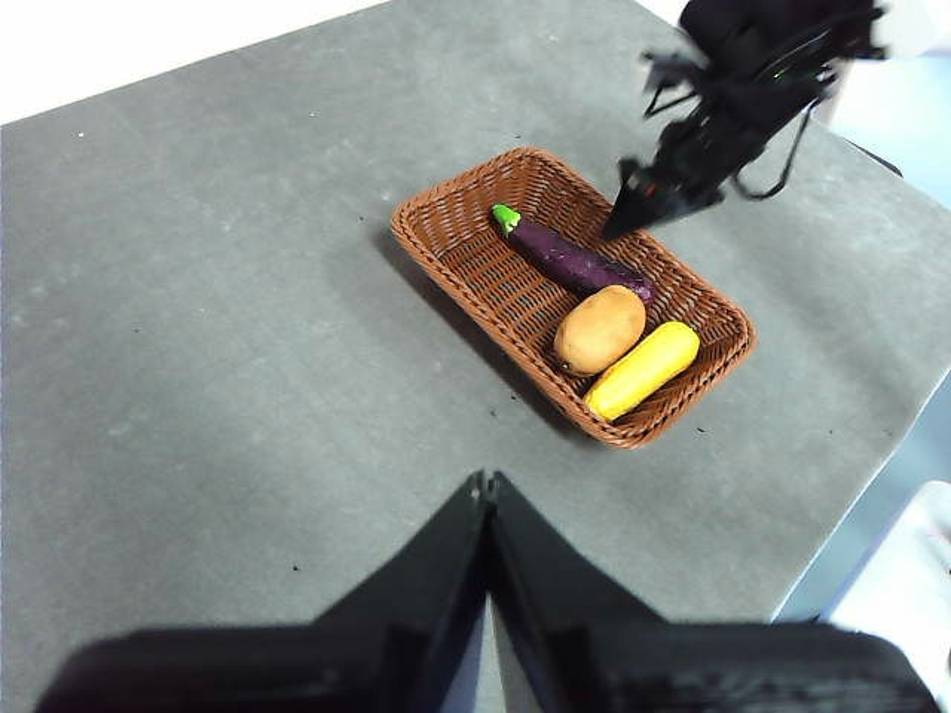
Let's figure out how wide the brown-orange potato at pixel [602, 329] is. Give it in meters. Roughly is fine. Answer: 0.06 m.
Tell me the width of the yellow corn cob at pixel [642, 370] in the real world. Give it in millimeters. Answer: 38 mm.
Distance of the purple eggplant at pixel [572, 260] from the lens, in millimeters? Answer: 616 mm.
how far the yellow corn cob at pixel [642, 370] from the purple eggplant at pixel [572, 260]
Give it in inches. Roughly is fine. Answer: 5 in.
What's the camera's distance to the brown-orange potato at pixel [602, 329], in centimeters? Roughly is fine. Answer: 55 cm.
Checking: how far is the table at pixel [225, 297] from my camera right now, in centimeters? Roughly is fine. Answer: 59 cm.
